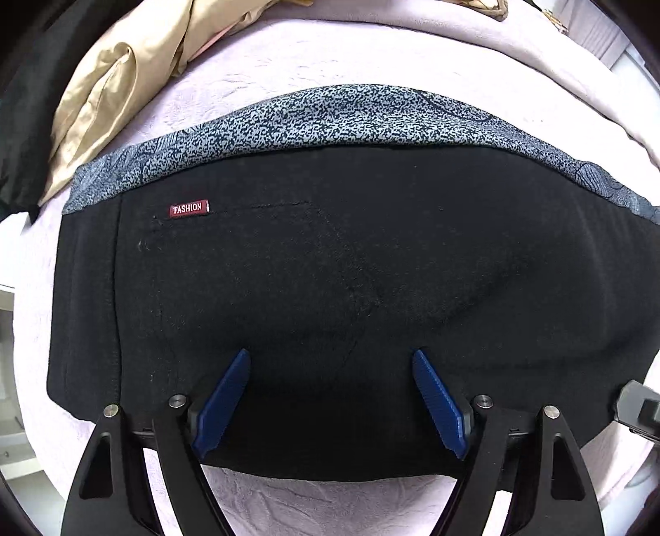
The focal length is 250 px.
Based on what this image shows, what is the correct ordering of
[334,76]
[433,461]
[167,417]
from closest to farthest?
[167,417]
[433,461]
[334,76]

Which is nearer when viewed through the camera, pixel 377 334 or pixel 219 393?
pixel 219 393

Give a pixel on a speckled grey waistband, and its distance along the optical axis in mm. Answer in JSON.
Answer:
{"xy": [330, 120], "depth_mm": 117}

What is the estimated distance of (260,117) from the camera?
0.114m

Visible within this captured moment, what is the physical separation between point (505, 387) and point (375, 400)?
0.223ft

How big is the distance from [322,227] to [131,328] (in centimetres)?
12.1

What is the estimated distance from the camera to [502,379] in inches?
3.85

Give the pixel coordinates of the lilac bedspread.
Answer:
[330,54]

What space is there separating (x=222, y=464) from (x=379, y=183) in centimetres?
16.5

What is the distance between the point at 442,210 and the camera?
0.115 metres

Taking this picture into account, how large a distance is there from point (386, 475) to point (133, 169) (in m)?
0.234

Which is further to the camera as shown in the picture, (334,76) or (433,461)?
(334,76)

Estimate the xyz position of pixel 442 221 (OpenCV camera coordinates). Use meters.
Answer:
(0.055, -0.029, 0.114)

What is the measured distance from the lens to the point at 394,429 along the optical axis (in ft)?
0.322

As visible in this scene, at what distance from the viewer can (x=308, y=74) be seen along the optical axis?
0.463 feet

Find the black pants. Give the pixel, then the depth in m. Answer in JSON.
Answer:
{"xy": [330, 289], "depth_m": 0.110}

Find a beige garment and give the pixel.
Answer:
(124, 83)

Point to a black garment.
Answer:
[25, 124]

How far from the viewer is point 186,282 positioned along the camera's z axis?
11.3 cm

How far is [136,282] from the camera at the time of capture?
11.4 cm

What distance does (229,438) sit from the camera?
0.330 ft

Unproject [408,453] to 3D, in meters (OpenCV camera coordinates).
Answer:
(0.036, 0.081, 0.095)
